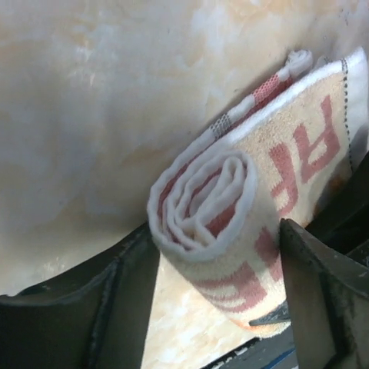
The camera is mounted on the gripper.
Which one's further back, the striped towel at (287,153) or pixel (46,229)?
Answer:
the striped towel at (287,153)
How far does pixel (162,81) lie from the point of view of this shot?
Answer:
12.3 cm
I want to know how far pixel (241,116) is from the camera.
Answer:
15.0 cm
How far is it from the striped towel at (287,153) over to pixel (54,274)?
Answer:
11.7 cm
How far is pixel (249,322) from me, looking through this camera?
Answer:
17.1 cm
Say which is nearer to the lens: pixel (304,258) or pixel (54,274).
Answer:
pixel (304,258)
How far is pixel (361,183) from where the picture was taken?
Answer:
17.8 cm
